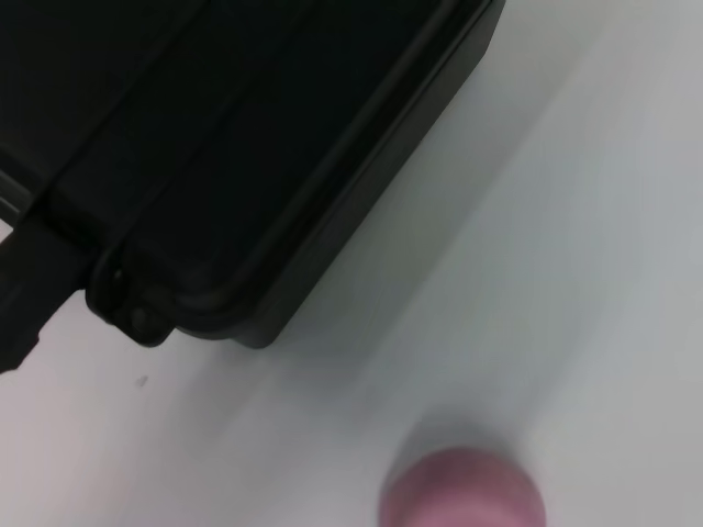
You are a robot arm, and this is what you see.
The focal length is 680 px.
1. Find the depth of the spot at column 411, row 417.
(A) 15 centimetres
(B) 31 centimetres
(B) 31 centimetres
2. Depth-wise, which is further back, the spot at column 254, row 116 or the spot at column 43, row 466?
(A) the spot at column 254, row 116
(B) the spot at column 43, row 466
(B) the spot at column 43, row 466
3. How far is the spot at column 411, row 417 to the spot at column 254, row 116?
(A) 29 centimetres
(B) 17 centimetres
(B) 17 centimetres
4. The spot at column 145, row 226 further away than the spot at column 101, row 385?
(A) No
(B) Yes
(A) No
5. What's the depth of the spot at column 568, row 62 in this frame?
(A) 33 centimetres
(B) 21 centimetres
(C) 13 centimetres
(A) 33 centimetres
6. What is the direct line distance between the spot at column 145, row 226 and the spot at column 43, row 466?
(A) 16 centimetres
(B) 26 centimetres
(A) 16 centimetres
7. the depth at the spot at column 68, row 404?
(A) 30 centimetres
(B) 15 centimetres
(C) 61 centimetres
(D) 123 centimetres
(A) 30 centimetres
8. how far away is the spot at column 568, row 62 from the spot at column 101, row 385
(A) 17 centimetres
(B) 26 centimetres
(B) 26 centimetres
